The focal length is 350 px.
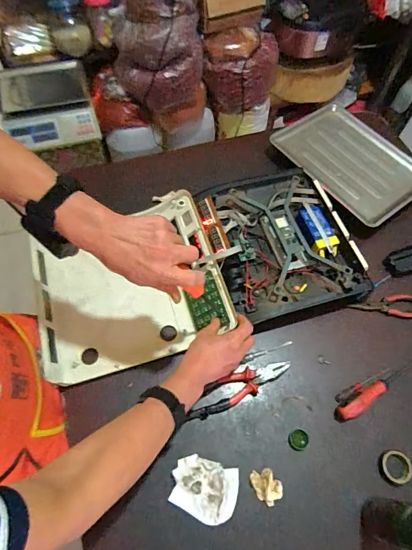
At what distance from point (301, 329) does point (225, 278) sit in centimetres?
17.9

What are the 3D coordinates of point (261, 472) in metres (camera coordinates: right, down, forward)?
(0.089, 0.316, 0.562)

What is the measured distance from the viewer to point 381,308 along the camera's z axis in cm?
71.3

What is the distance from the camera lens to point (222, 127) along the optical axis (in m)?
1.484

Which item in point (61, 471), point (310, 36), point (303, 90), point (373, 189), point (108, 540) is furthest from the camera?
point (303, 90)

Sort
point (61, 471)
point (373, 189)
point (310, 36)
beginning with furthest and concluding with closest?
point (310, 36) → point (373, 189) → point (61, 471)

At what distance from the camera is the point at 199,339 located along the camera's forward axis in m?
0.571

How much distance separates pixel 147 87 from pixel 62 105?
326 millimetres

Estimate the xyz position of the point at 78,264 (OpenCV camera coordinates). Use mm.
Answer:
(-261, -21, 718)

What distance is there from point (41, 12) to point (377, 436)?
1736 millimetres

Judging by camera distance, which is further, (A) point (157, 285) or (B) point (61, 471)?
(A) point (157, 285)

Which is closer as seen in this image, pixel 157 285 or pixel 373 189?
pixel 157 285

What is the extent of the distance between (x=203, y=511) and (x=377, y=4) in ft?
7.080

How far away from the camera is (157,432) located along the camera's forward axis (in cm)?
43.7

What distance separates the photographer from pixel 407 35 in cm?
178.9

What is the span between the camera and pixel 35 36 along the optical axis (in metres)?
1.362

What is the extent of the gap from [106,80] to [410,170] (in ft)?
3.610

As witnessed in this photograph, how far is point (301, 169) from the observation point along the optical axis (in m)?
0.811

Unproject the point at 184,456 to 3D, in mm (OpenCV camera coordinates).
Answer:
(-35, 297, 576)

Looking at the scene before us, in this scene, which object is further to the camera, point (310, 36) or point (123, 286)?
point (310, 36)

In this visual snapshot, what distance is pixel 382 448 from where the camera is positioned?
0.596m

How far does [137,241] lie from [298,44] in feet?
4.277

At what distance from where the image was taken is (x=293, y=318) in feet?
2.300
